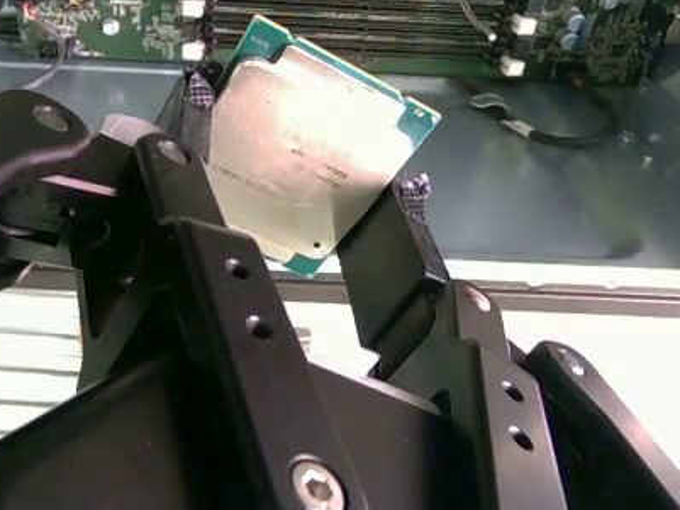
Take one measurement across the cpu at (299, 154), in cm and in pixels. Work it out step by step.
Physical size ~ 4.3 cm
Endpoints: (212, 106), (377, 198)
Size in pixels = sqrt((377 - 212)**2 + (198 - 106)**2) = 189 px
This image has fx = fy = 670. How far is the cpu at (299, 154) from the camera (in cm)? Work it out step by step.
Depth = focal length * physical size / size in pixels = 670 * 4.3 / 189 = 15.2 cm
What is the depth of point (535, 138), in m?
0.289
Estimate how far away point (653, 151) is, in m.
0.271
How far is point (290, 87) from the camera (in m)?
0.145
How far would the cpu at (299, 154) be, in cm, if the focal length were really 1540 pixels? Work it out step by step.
Depth = focal length * physical size / size in pixels = 1540 * 4.3 / 189 = 35.0 cm
